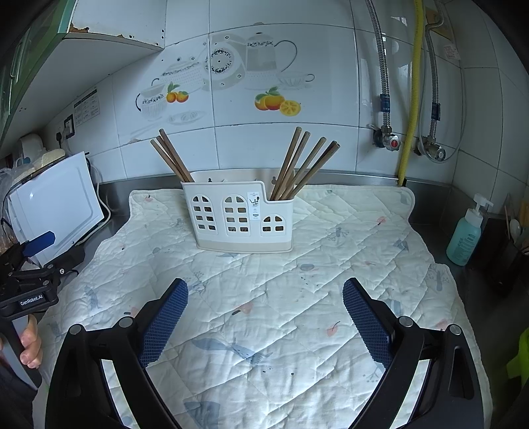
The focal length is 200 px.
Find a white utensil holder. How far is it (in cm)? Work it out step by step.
Position in the image: (230, 221)
Edge pixels: (237, 169), (238, 252)
Apparent size = √((238 − 237)² + (252 − 169)²) = 83 px
Physical size ≈ 15.8 cm
Depth = focal length × physical size ÷ apparent size = 200 × 15.8 ÷ 83 = 38.1 cm
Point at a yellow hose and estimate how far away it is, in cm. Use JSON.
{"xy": [414, 118], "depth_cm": 31.6}
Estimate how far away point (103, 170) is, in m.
0.533
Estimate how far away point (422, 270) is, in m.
0.291
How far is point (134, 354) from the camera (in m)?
0.049
